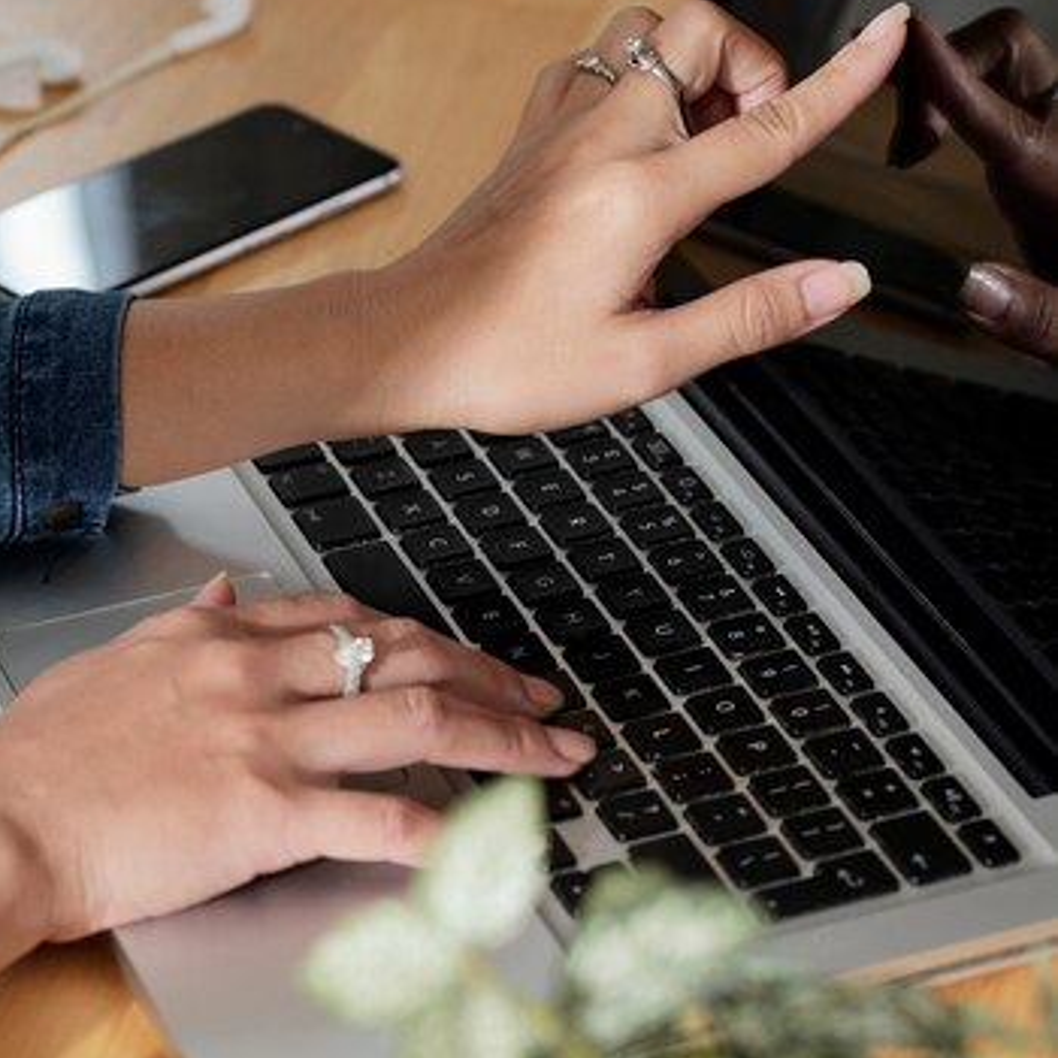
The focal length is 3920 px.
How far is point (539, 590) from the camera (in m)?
1.020
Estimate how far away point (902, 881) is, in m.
0.906
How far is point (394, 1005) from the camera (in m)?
0.669
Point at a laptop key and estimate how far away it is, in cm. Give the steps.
Pixel: (829, 887)
Edges: (760, 905), (893, 875)
Apparent span = √((893 − 760)² + (905 − 875)²) = 136 px
Real span ≈ 3.1 cm
Depth = focal length × real span / apparent span = 3920 × 3.1 / 136 = 89.4 cm
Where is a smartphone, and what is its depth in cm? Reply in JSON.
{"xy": [173, 210], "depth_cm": 119.1}
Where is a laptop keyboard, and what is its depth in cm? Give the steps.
Pixel: (651, 657)
Edges: (355, 439), (941, 881)
Apparent span = √((941 − 355)² + (881 − 439)²) = 734 px
Real span ≈ 18.5 cm
Depth = focal length × real span / apparent span = 3920 × 18.5 / 734 = 98.8 cm
